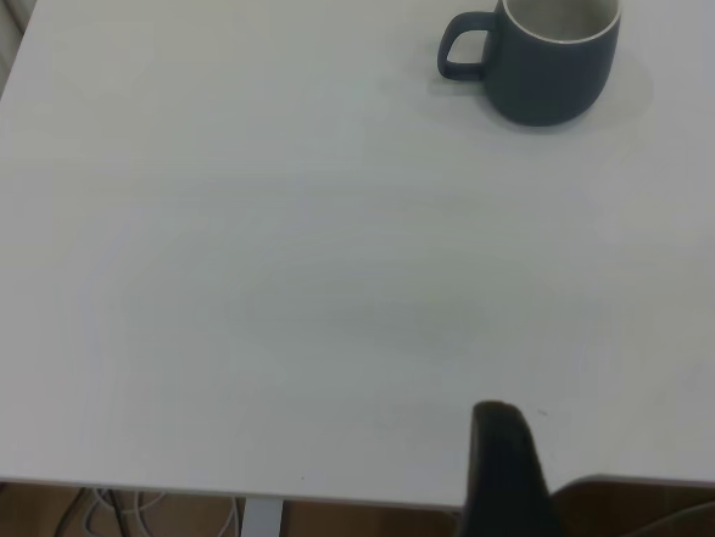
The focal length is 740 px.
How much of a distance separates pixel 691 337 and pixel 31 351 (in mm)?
425

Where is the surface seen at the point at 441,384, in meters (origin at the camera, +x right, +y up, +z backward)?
(0.053, -0.074, -0.470)

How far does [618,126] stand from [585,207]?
0.254 ft

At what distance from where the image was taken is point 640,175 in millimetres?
534

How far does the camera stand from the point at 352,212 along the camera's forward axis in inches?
20.84

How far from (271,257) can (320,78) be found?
0.523 feet

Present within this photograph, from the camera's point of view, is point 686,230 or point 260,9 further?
point 260,9

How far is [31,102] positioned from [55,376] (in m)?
0.228

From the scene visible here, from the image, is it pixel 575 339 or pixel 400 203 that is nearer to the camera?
pixel 575 339

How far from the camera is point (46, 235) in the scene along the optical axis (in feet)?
1.739

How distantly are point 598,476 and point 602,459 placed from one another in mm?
11

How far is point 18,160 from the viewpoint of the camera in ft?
1.839

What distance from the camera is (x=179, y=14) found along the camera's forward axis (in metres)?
0.620

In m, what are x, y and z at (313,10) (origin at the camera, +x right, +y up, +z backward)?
(-0.036, 0.211, -0.617)

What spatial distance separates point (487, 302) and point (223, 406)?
0.184 metres

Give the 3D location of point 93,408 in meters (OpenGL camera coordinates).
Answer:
(-0.165, -0.088, -0.472)

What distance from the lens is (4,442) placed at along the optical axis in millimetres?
465

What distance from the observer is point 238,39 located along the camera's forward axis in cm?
60.5

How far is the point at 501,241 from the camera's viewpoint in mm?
514

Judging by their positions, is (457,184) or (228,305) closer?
(228,305)

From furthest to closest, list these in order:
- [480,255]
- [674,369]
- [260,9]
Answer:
[260,9]
[480,255]
[674,369]

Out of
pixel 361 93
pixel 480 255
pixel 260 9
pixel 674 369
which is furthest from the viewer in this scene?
pixel 260 9

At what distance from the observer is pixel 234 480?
0.449 metres
